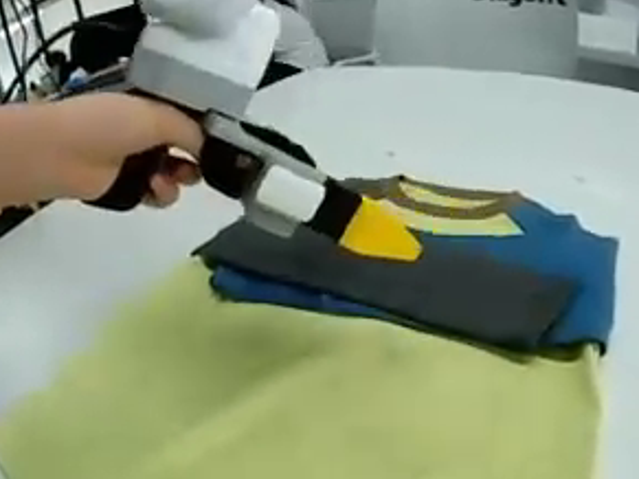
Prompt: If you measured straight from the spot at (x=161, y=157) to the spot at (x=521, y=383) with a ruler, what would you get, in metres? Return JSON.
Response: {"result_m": 0.238}

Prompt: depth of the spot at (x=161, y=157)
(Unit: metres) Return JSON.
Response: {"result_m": 0.240}

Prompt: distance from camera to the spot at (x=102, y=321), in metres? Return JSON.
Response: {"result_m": 0.355}

